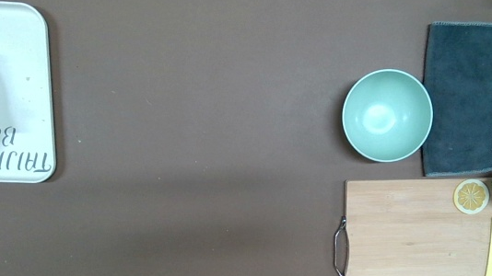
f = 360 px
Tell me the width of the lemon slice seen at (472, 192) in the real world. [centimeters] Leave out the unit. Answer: 5.8
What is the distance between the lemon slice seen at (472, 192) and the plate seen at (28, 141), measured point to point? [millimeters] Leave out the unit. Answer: 708
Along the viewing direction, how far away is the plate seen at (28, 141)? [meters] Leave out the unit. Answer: 0.550
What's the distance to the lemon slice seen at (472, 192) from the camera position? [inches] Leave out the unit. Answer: 22.7
